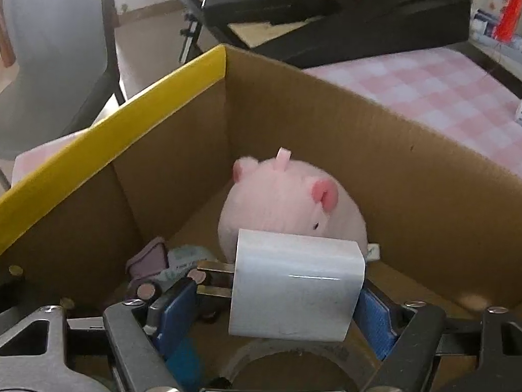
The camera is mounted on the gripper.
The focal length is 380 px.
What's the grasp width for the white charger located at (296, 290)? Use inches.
~1.7 in
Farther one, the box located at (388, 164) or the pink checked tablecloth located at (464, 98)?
The pink checked tablecloth
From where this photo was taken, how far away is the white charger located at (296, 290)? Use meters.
~0.124 m
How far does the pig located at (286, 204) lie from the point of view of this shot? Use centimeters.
~14.6 cm
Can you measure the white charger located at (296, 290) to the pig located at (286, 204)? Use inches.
~1.4 in
